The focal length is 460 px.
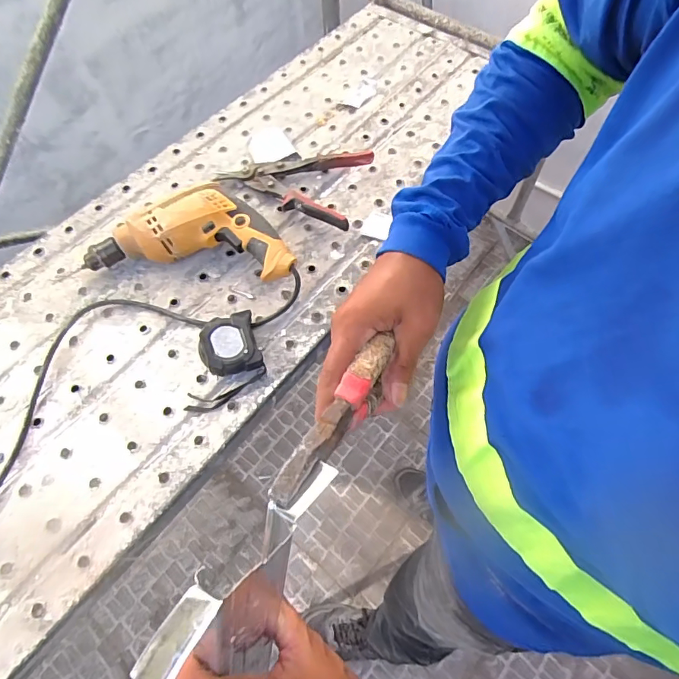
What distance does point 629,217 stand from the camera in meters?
0.204

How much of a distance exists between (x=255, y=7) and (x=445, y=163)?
37.32 inches

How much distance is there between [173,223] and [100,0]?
0.511 metres

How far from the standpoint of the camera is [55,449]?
1.707 ft

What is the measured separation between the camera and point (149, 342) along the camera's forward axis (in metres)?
0.573

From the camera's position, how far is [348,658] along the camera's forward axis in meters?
1.146

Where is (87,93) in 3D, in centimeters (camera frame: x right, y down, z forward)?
(-46.5, -45.5, 82.3)

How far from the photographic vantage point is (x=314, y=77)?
2.659 feet

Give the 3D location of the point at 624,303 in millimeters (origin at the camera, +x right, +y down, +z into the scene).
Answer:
(133, -18, 212)

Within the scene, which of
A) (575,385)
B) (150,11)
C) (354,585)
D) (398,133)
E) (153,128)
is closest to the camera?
(575,385)

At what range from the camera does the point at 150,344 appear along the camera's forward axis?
1.880 feet

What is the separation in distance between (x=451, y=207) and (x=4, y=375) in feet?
1.813

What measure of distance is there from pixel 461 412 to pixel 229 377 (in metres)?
0.308

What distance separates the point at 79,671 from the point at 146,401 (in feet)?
3.577

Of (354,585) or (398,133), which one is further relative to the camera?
(354,585)

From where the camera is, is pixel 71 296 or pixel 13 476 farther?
pixel 71 296

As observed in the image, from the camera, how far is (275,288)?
23.66 inches

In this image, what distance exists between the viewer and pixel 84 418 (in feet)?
1.757

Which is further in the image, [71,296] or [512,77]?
[71,296]

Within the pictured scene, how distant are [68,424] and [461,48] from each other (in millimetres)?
886

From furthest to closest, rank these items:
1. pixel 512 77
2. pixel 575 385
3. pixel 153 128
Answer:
pixel 153 128, pixel 512 77, pixel 575 385

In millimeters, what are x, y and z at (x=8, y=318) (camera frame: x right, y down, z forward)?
(-421, -29, 592)

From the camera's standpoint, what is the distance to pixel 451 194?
1.083 ft
